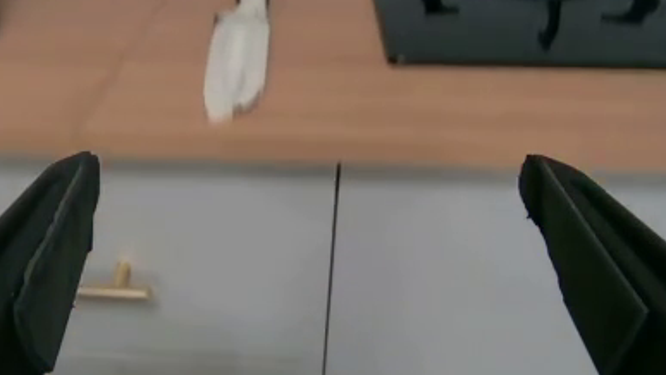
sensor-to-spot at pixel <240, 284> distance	42.0 cm
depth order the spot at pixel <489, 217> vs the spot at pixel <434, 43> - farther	The spot at pixel <434, 43>
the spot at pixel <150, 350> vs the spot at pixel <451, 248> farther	The spot at pixel <150, 350>
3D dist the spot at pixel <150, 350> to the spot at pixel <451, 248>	27.0 cm
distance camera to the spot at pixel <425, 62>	41.8 cm
